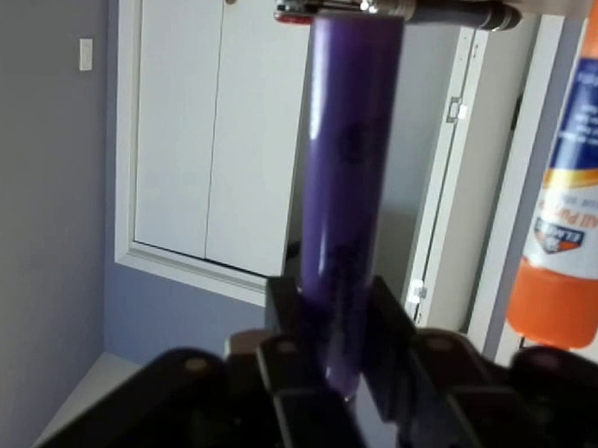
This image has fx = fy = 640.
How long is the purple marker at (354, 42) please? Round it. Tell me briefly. At full length, the purple marker at (354, 42) measures close to 6 centimeters.
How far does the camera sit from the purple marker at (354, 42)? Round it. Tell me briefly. From the viewpoint of this photo, the purple marker at (354, 42) is 12 centimeters away.
